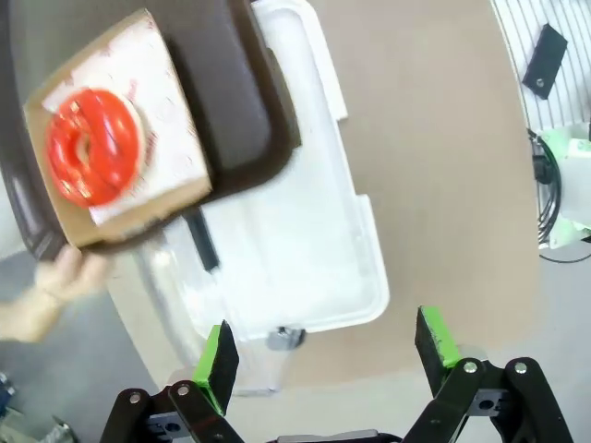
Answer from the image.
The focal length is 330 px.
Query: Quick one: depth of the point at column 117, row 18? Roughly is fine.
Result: 22 cm
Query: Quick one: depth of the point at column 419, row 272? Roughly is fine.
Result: 45 cm
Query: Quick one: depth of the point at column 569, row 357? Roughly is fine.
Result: 113 cm
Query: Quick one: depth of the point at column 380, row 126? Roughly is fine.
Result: 41 cm
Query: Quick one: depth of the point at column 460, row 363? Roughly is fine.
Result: 9 cm
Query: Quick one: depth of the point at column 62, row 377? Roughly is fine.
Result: 203 cm
